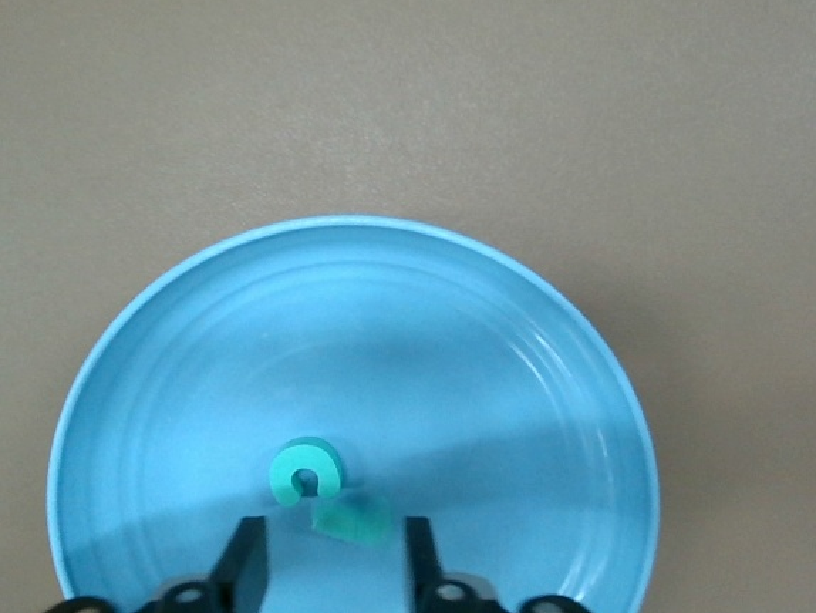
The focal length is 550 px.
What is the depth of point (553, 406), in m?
0.185
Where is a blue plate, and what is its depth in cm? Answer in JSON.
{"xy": [475, 407], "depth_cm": 19.0}
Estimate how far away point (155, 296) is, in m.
0.168
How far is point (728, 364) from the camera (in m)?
0.193
